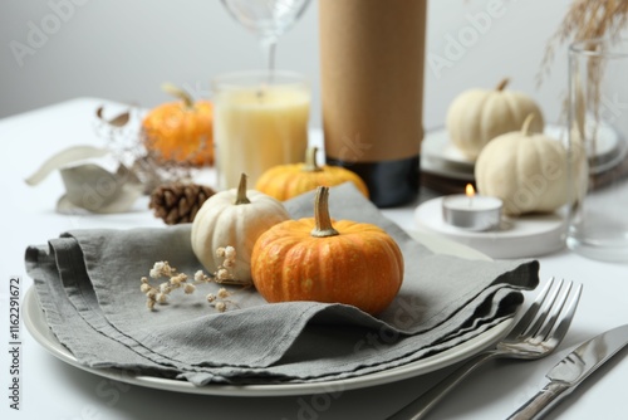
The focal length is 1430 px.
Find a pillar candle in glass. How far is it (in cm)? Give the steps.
Pixel: (259, 122)
Opposite edges: (226, 187), (284, 72)
Span in pixels = √((284 - 226)² + (187 - 72)²) = 129 px
True span ≈ 9.9 cm
Distance = focal length × true span / span in pixels = 1430 × 9.9 / 129 = 109.7 cm
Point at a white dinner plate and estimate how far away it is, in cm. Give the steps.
Pixel: (313, 387)
Opposite edges: (53, 353), (509, 327)
Span in pixels = √((509 - 53)² + (353 - 327)²) = 457 px
True span ≈ 24.2 cm
Distance = focal length × true span / span in pixels = 1430 × 24.2 / 457 = 75.7 cm
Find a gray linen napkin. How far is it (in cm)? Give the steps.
Pixel: (260, 327)
Opposite edges: (42, 304), (513, 312)
Span in pixels = √((513 - 42)² + (312 - 304)²) = 471 px
True span ≈ 25.9 cm
Distance = focal length × true span / span in pixels = 1430 × 25.9 / 471 = 78.6 cm
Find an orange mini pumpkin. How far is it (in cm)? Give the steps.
Pixel: (328, 262)
Opposite edges: (251, 254), (402, 269)
Span in pixels = √((402 - 251)² + (269 - 254)²) = 152 px
True span ≈ 8.5 cm
Distance = focal length × true span / span in pixels = 1430 × 8.5 / 152 = 80.0 cm
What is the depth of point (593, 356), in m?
0.775
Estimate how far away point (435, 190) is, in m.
1.111
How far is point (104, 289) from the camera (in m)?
0.827
